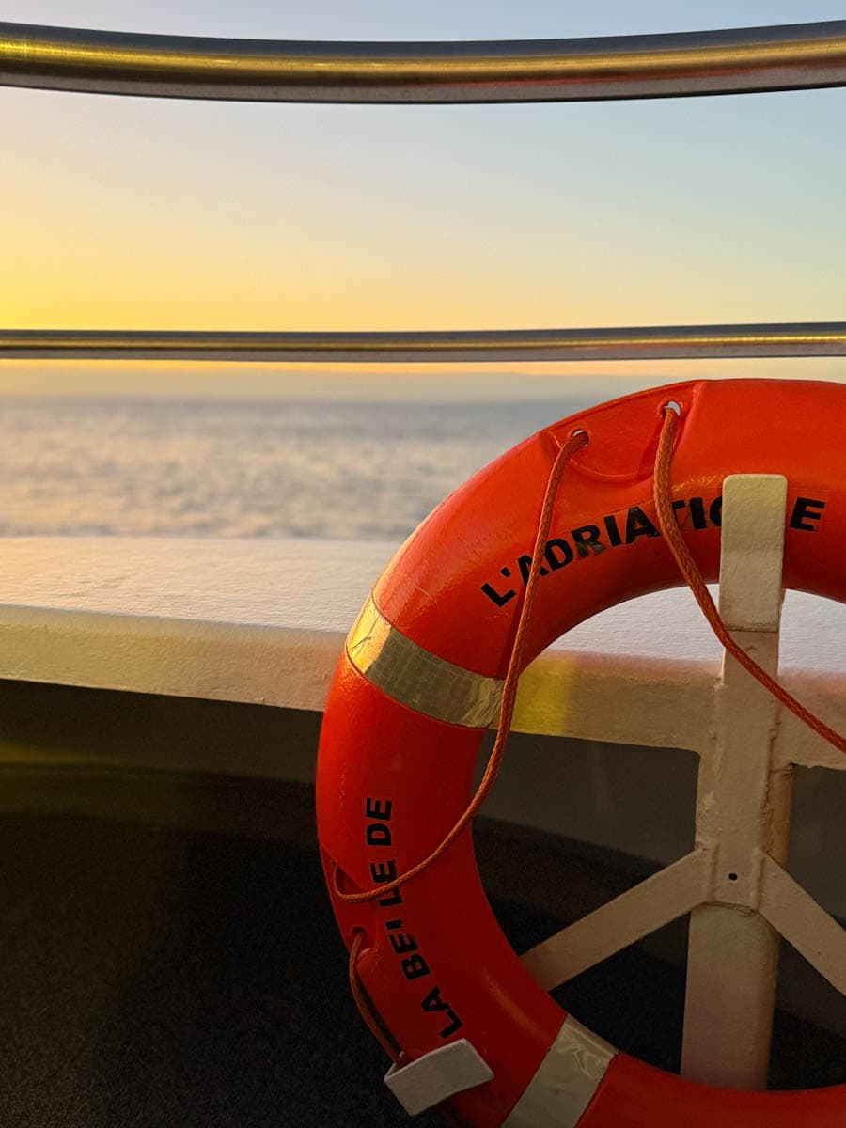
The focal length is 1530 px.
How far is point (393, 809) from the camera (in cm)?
131.9
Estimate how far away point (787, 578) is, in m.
1.307
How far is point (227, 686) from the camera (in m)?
1.512
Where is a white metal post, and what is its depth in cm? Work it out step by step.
Location: (740, 805)
Edge pixels: (727, 1084), (758, 475)
Apparent span = sqrt((758 - 727)^2 + (1084 - 475)^2) = 610 px
Physical span ≈ 54.0 cm
Depth = focal length * physical span / apparent span = 1530 * 54.0 / 610 = 135.4 cm
